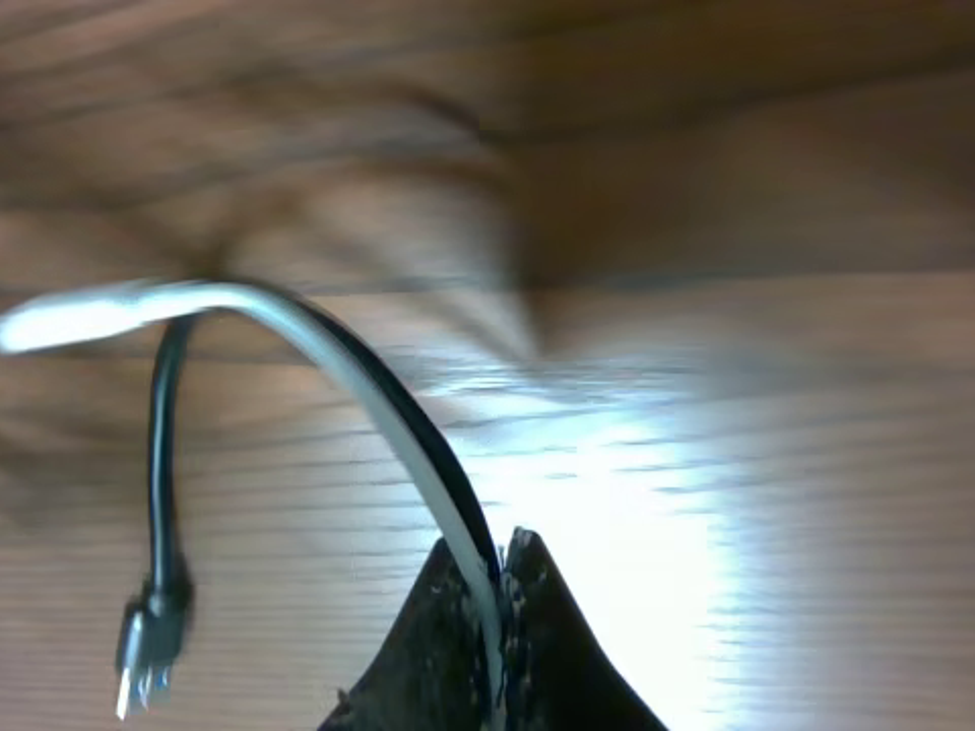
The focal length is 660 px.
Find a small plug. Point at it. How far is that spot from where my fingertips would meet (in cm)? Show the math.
Where the fingertips would meet: at (471, 604), depth ≈ 9.5 cm
Small plug: at (157, 616), depth ≈ 16.5 cm
Ahead = object depth - fingertip depth = 16.5 - 9.5 = 7.0 cm
Right of the fingertips ≈ -7.9 cm
Down from the fingertips ≈ 2.9 cm
Distance = √(ahead² + right² + down²) = √(7.0² + (-7.9)² + 2.9²) = 10.9 cm
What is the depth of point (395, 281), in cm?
12.2
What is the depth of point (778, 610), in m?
0.131
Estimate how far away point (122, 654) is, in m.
0.176
